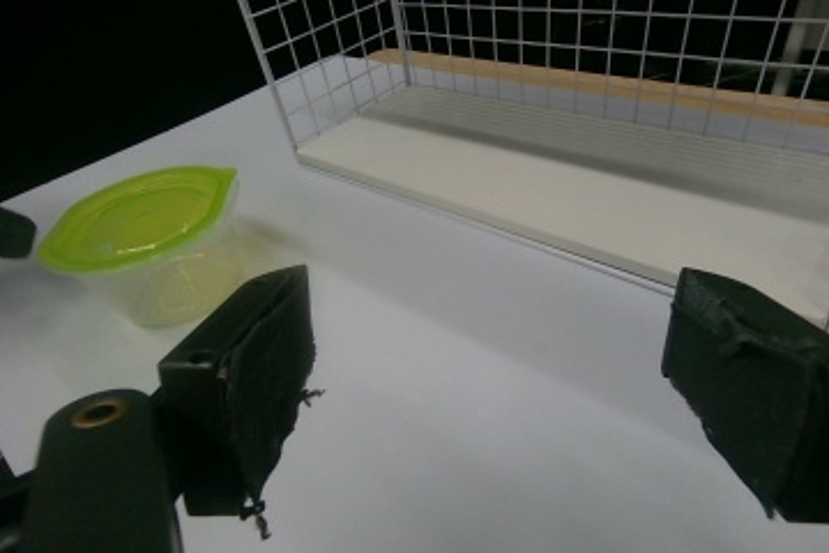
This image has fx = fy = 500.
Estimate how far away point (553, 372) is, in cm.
24.4
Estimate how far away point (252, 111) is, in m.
0.56
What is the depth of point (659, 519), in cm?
18.6
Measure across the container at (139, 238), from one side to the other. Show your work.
True size ≈ 9.4 cm
Edges: (135, 178), (142, 323)
Size in pixels = sqrt((142 - 135)^2 + (323 - 178)^2) = 145 px
